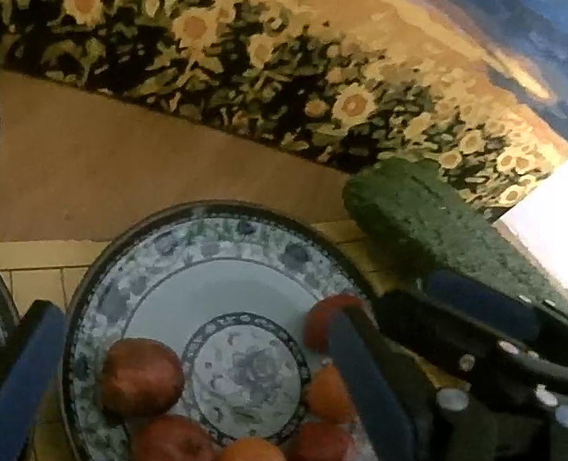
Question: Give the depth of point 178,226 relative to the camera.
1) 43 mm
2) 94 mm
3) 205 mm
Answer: 3)

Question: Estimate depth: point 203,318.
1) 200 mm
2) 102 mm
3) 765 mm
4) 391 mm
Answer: 1)

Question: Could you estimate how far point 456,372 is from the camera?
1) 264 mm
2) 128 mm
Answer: 2)

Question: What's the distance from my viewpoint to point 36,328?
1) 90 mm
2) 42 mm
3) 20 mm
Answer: 1)

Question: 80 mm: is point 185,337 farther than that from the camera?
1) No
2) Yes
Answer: 2)

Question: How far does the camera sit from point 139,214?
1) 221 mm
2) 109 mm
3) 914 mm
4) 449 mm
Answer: 1)

